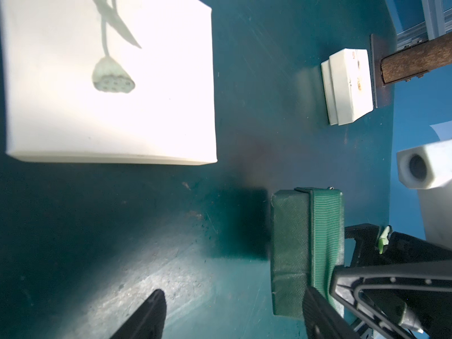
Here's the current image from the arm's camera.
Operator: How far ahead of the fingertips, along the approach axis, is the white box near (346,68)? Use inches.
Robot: 8.5
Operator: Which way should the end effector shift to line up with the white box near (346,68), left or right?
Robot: right
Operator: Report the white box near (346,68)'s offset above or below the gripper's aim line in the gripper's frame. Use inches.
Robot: 3.8 up
